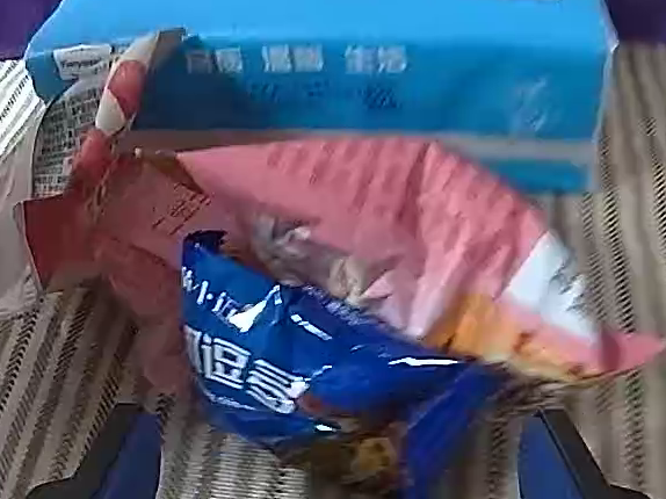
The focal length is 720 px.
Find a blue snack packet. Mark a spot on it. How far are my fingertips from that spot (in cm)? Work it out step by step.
Where the fingertips would meet: pixel (345, 437), depth ~ 12.9 cm
Blue snack packet: pixel (294, 368), depth ~ 11.6 cm
Ahead = object depth - fingertip depth = 11.6 - 12.9 = -1.3 cm
Right of the fingertips ~ -0.8 cm
Down from the fingertips ~ -1.5 cm
Total distance = sqrt(ahead**2 + right**2 + down**2) = sqrt((-1.3)**2 + (-0.8)**2 + (-1.5)**2) = 2.1 cm
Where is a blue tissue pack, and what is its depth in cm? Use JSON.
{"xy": [441, 16], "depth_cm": 16.5}
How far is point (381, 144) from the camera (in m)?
0.136
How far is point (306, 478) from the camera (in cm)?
15.2
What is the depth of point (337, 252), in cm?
13.1
